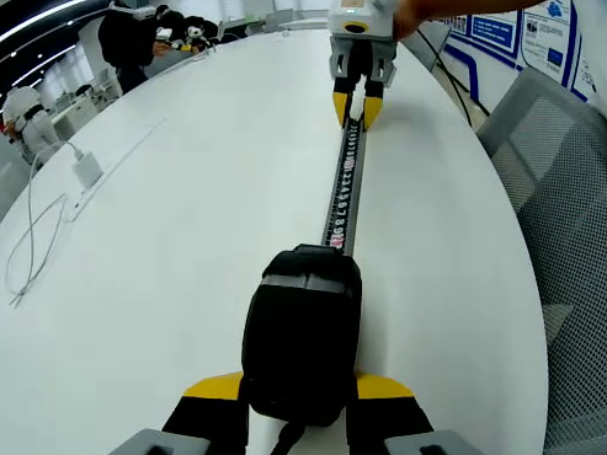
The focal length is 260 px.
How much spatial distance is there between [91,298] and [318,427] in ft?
0.792

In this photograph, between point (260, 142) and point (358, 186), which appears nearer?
point (358, 186)

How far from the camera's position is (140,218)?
0.259m

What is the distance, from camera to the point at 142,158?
14.16 inches

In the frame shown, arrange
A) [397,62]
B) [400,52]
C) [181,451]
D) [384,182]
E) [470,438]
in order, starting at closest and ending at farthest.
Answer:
[181,451], [470,438], [384,182], [397,62], [400,52]

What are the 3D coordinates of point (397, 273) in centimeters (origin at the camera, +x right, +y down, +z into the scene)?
(7.1, 3.4, 18.7)

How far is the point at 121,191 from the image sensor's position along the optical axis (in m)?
0.305

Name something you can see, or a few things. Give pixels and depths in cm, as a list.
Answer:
- tape measure case (303,331): 8.2 cm

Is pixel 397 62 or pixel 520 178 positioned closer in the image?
pixel 520 178

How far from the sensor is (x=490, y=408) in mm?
109

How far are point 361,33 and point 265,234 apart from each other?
0.906 ft

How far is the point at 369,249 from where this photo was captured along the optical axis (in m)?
0.205

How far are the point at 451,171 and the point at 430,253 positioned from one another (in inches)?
5.21

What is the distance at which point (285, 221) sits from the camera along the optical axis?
0.231 metres

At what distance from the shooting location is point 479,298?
165mm

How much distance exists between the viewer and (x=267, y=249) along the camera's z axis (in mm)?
213

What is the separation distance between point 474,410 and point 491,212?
195 millimetres

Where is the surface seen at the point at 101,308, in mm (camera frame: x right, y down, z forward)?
(-194, 71, 185)
